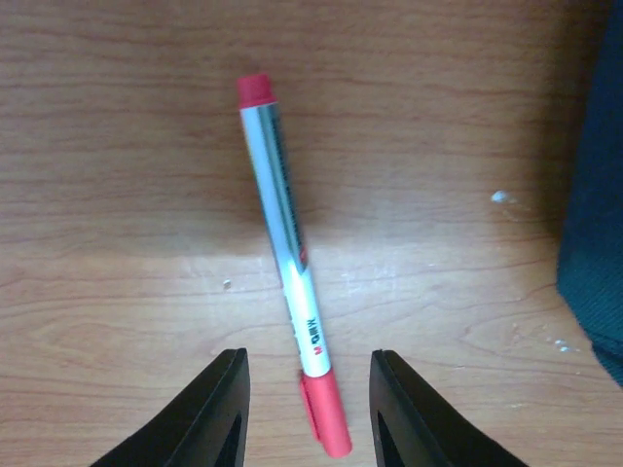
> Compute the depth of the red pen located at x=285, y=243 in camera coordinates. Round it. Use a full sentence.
Relative to the camera, the red pen located at x=285, y=243 sits at a depth of 0.12 meters.
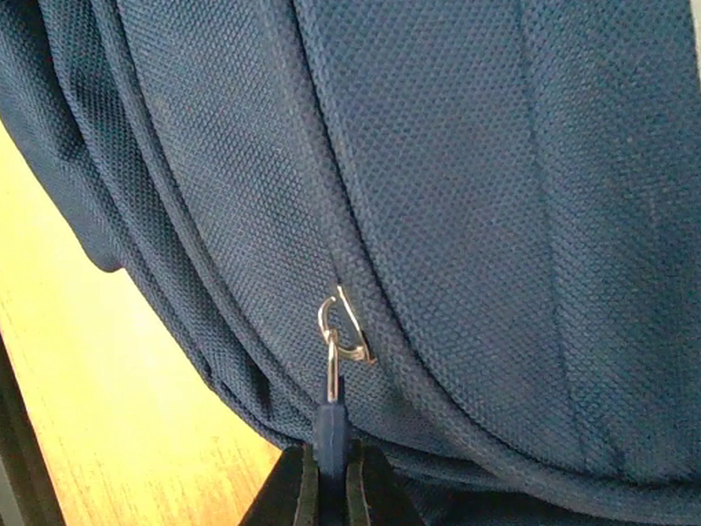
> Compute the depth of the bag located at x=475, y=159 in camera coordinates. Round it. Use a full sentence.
Relative to the camera, the bag located at x=475, y=159 sits at a depth of 0.07 meters.
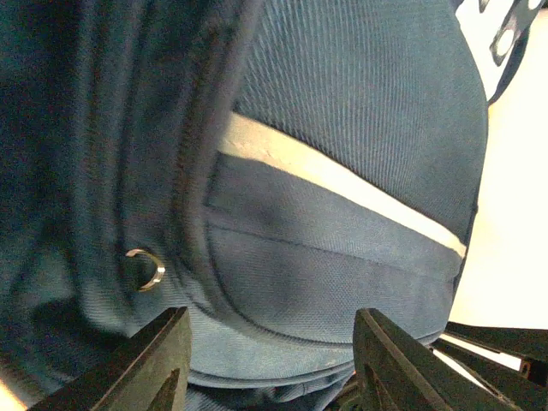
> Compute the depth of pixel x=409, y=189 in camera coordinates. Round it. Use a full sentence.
Relative to the camera, pixel x=409, y=189 sits at a depth of 0.15 meters.
